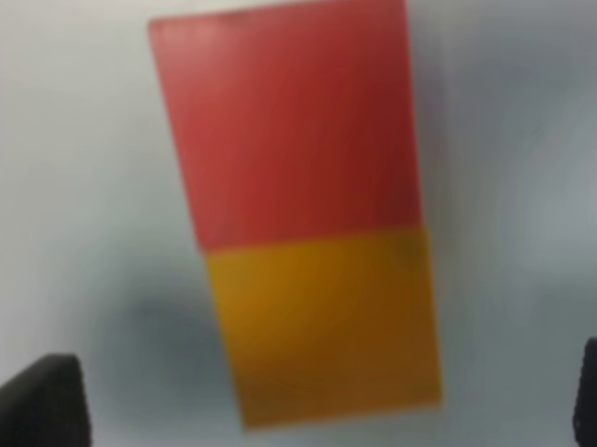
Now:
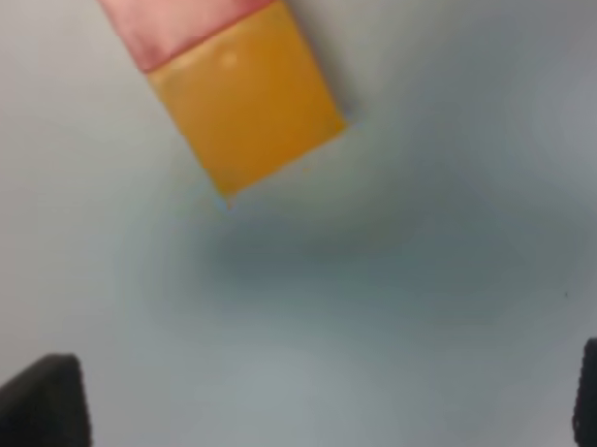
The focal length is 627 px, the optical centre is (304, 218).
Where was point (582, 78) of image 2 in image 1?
out of view
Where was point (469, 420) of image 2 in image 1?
out of view
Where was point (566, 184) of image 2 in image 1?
out of view
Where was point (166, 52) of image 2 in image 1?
[253, 231]
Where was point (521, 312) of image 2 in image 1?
out of view
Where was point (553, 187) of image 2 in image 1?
out of view
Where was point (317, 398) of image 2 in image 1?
out of view
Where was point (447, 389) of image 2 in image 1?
out of view
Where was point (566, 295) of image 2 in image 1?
out of view
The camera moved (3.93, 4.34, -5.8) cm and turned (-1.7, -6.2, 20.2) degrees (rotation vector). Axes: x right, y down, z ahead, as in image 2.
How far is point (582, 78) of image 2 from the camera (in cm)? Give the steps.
Match in image 1: out of view, so can't triangulate
Depth by eye ≈ 21.6 cm
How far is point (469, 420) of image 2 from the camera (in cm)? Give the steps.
Match in image 1: out of view, so can't triangulate
Depth by eye ≈ 25.3 cm
